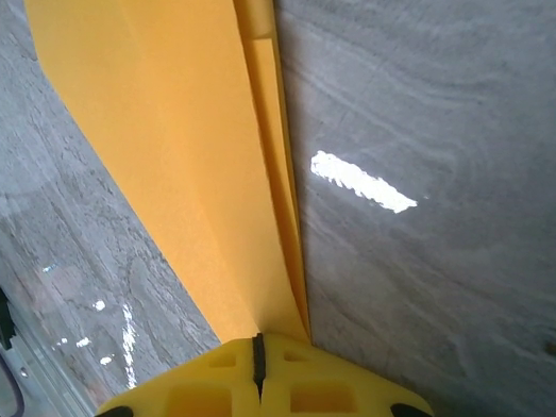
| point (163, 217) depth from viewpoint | 10.3 centimetres. |
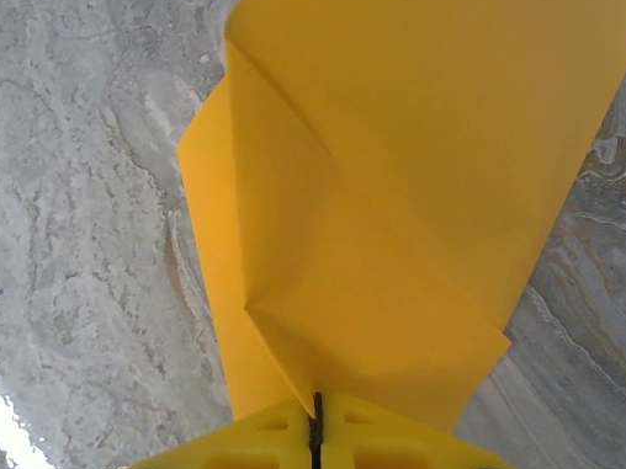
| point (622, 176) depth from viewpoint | 13.0 centimetres. |
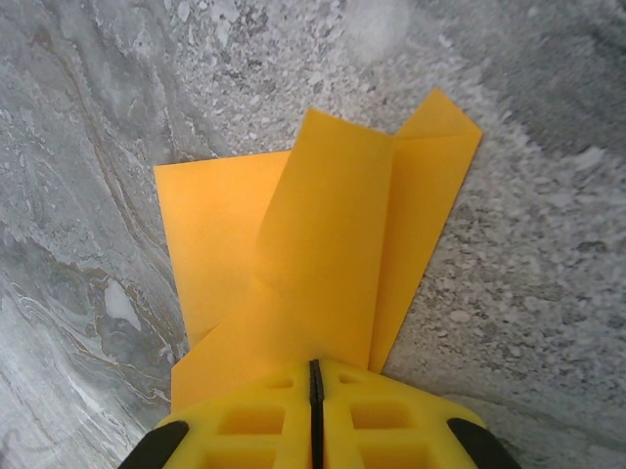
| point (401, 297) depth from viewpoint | 7.6 centimetres. |
